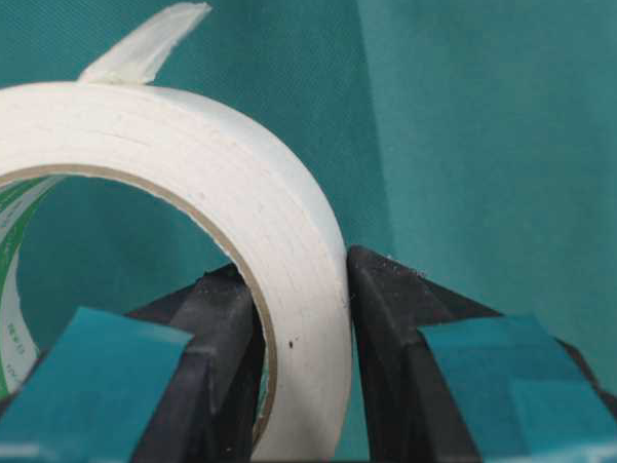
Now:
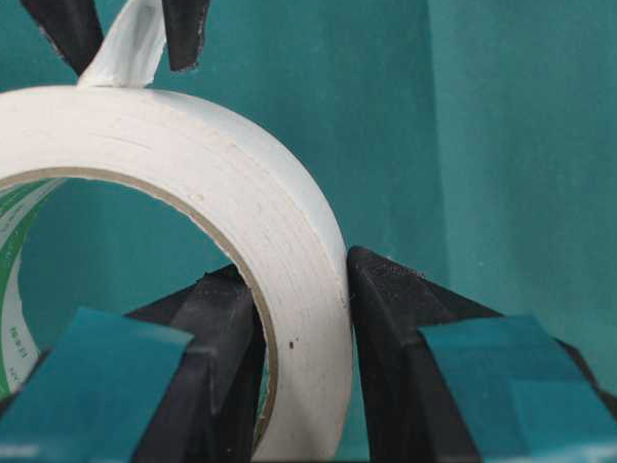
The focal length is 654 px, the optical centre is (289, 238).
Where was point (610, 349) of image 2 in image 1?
out of view
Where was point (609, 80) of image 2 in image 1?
[603, 93]
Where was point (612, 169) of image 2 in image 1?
out of view
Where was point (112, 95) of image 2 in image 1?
moved
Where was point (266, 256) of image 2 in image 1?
moved
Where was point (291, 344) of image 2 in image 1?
moved
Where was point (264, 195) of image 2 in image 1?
moved
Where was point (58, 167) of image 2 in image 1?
moved
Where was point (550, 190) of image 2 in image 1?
[542, 234]
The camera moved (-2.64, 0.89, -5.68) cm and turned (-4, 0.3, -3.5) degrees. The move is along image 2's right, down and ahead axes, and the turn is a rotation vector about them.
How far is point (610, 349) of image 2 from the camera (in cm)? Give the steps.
Match in image 1: out of view, so can't triangulate
Depth ≈ 27.8 cm
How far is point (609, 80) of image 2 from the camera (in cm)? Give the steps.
Match in image 1: (603, 93)
Lens distortion: small
With the camera's turn undone = (603, 93) rotated by (4, -0.3, 3.5) degrees = (614, 65)
Shift in y = 65 - 80 = -15 px
Pixels from centre = 65 - 238 = -173 px
Depth = (focal length · move down - pixels from centre · move ahead) / shift = (654 · 0.89 - (-173) · (-5.68)) / (-15) = (582.06 - 982.64) / (-15) = -400.58 / (-15) = 26.7 cm
